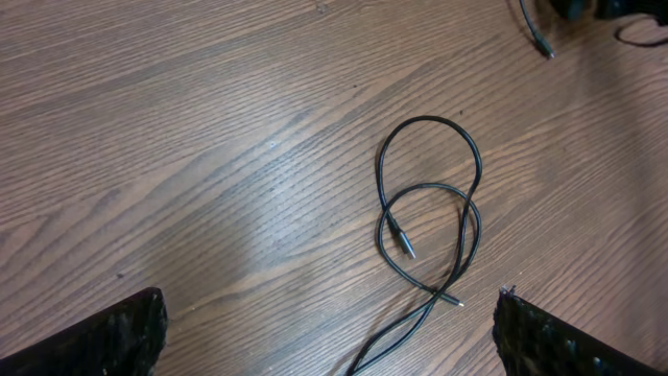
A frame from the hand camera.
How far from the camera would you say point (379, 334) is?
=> ~33.6 cm
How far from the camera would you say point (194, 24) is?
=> ~32.5 cm
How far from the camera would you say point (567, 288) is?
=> ~39.8 cm
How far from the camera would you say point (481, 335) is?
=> ~36.4 cm
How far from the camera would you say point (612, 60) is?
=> ~45.7 cm
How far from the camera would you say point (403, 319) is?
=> ~34.3 cm
